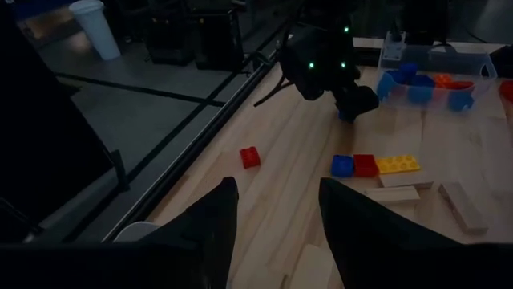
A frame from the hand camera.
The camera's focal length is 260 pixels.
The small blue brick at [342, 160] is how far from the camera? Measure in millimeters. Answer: 433 mm
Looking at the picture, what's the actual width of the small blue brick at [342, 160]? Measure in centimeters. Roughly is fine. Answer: 3 cm
